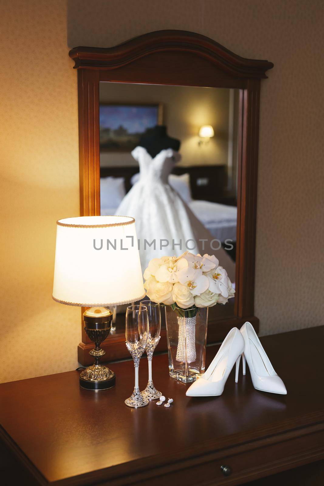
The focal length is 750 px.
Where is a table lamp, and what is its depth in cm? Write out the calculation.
Pixel: (97, 278)
Edge pixels: (96, 217), (97, 389)
Apparent size = sqrt((97 - 96)^2 + (389 - 217)^2) = 172 px
True size: about 42.0 cm
Depth = focal length * true size / apparent size = 750 * 42.0 / 172 = 183.1 cm
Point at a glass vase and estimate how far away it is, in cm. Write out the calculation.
Pixel: (186, 341)
Edge pixels: (186, 308), (186, 382)
Apparent size = 382 - 308 = 74 px
True size: about 19.4 cm
Depth = focal length * true size / apparent size = 750 * 19.4 / 74 = 196.6 cm
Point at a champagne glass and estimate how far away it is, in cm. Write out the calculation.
Pixel: (136, 346)
Edge pixels: (136, 305), (136, 407)
Apparent size = 407 - 305 = 102 px
True size: about 24.7 cm
Depth = focal length * true size / apparent size = 750 * 24.7 / 102 = 181.6 cm
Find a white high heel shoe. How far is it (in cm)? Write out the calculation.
Pixel: (259, 363)
Edge pixels: (242, 326), (273, 392)
Apparent size = sqrt((273 - 242)^2 + (392 - 326)^2) = 73 px
True size: about 18.9 cm
Depth = focal length * true size / apparent size = 750 * 18.9 / 73 = 194.2 cm
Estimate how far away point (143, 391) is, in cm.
188.0
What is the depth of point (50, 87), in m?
1.928
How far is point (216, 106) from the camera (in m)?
2.163
